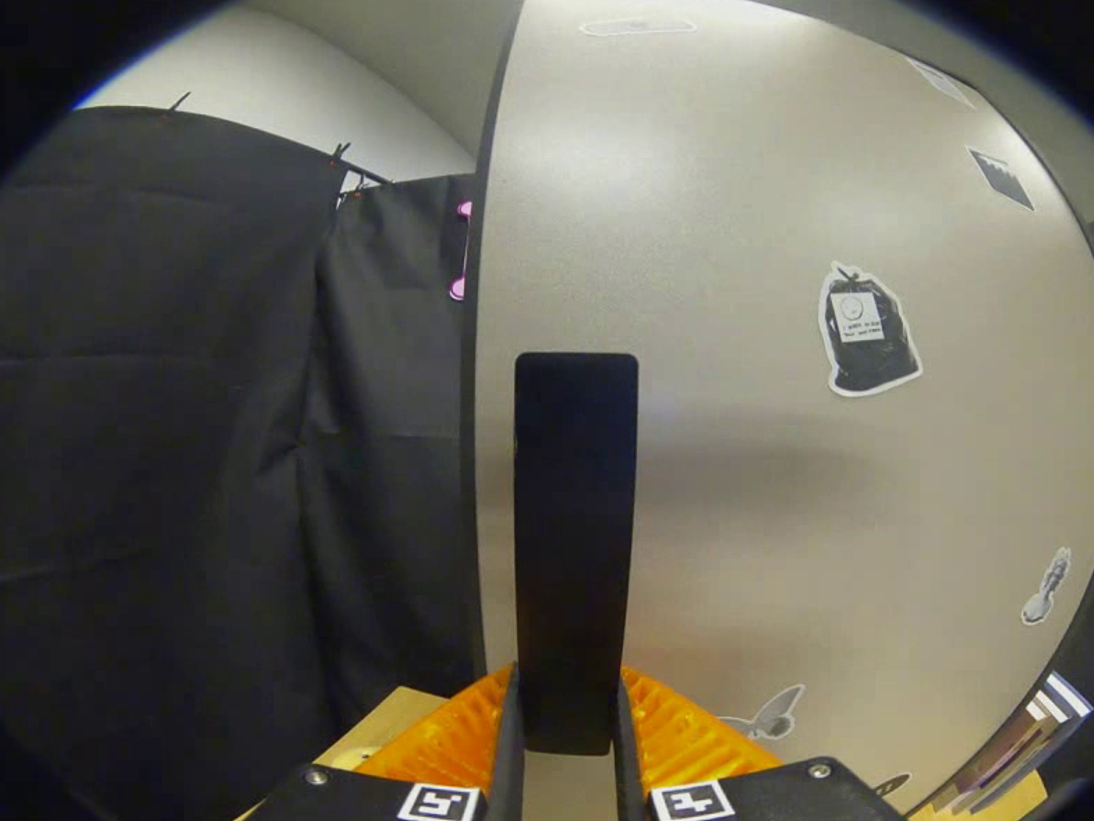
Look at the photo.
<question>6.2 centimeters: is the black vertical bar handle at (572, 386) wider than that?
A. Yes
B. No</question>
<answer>B</answer>
